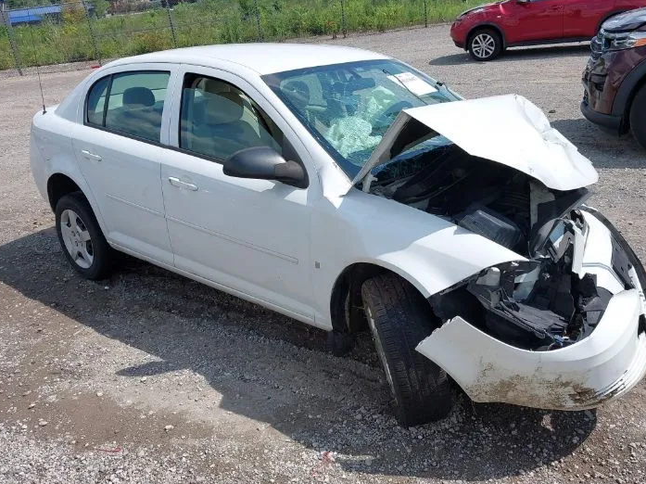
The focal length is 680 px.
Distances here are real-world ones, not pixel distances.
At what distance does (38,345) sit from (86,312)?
47 centimetres

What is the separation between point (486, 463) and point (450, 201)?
1.28 m

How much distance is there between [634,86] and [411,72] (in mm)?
3461

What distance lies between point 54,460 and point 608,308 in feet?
8.91

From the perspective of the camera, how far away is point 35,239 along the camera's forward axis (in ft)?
21.4

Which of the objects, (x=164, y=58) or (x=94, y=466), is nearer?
(x=94, y=466)

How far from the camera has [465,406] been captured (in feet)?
11.4

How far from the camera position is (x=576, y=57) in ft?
44.0

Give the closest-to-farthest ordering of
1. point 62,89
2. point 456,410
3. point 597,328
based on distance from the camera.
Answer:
point 597,328 → point 456,410 → point 62,89

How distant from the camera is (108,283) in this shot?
537cm

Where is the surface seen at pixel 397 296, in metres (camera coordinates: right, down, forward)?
(0.35, 0.26, 3.22)

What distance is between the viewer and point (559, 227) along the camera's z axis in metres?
3.48

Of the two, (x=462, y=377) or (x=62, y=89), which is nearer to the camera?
(x=462, y=377)

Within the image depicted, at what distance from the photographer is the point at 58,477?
3269mm

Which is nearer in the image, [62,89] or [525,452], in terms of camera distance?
[525,452]

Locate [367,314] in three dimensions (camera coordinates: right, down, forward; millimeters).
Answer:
(218, 356, 3350)

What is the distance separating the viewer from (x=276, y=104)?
3788 mm

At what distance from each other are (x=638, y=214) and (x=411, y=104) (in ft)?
8.66

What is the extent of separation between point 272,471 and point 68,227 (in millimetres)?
3101

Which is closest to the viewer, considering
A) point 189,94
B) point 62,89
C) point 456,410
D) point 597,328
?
point 597,328

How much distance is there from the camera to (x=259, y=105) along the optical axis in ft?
12.7

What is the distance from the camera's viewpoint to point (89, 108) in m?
5.13

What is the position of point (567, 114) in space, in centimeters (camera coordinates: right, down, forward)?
(330, -172, 912)
